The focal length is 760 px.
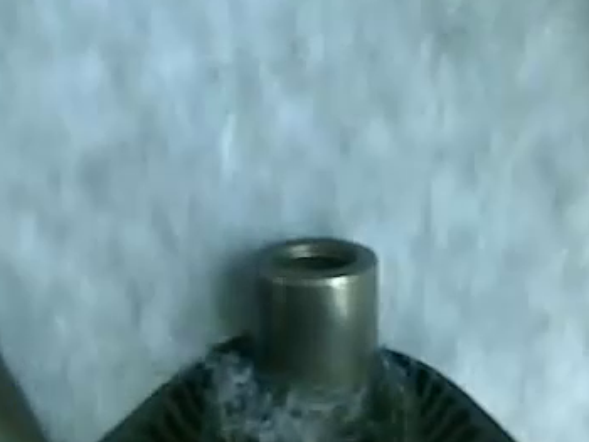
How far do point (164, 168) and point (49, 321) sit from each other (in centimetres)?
3.1

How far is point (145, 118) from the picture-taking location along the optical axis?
106 millimetres

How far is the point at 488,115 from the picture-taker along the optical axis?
0.10 m

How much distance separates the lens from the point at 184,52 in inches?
4.05

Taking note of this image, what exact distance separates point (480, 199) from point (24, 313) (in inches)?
2.76

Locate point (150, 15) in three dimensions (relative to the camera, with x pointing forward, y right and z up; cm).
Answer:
(10.2, -1.9, 2.7)

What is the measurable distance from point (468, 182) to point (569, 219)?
1.6cm

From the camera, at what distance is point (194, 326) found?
4.61 inches

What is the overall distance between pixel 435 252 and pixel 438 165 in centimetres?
1.3

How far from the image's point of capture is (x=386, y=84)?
10.2 cm

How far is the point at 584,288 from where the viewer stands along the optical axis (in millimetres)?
111

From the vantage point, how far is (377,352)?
10.7 cm

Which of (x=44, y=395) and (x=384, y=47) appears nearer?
(x=384, y=47)

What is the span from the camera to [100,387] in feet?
0.40

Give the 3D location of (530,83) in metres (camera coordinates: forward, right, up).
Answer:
(0.101, 0.032, 0.019)

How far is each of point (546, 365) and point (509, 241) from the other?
2.2 cm

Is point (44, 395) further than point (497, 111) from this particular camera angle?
Yes

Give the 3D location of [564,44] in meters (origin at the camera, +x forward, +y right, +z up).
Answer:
(0.099, 0.036, 0.024)

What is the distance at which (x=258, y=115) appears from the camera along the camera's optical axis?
10.5 centimetres

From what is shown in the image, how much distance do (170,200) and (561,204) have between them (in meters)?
0.06
